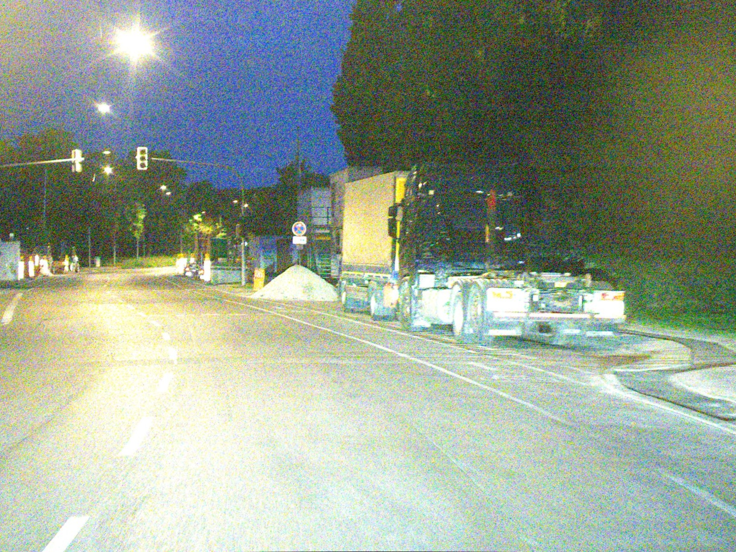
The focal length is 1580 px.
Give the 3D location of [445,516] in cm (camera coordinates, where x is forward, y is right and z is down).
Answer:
(958, 47, 145)

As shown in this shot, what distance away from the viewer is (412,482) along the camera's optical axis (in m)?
11.0

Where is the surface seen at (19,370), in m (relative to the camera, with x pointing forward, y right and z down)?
(24.66, -5.46, 1.47)

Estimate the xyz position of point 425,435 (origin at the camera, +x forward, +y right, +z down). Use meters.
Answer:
(14.29, 0.52, 1.43)

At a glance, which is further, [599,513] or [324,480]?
[324,480]

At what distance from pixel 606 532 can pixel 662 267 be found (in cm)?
2976

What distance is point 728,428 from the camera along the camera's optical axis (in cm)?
1518

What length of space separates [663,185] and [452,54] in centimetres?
2237

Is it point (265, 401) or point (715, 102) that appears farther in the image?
point (715, 102)

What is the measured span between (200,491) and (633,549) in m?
3.30

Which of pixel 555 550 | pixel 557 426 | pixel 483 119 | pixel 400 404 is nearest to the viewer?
pixel 555 550

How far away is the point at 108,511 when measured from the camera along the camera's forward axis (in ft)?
32.6

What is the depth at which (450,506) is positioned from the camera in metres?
9.93

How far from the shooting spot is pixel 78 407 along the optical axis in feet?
57.3

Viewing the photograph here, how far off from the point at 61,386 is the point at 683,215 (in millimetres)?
18515

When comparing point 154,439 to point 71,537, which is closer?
point 71,537

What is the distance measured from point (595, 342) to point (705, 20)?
1224cm

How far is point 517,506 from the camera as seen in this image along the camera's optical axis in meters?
10.1

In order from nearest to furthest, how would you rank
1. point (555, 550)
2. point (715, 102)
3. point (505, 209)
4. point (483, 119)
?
point (555, 550)
point (505, 209)
point (715, 102)
point (483, 119)

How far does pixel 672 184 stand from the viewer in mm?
35643

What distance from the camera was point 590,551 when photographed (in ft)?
27.7

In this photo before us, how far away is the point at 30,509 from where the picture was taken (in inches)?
393

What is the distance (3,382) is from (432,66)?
150ft
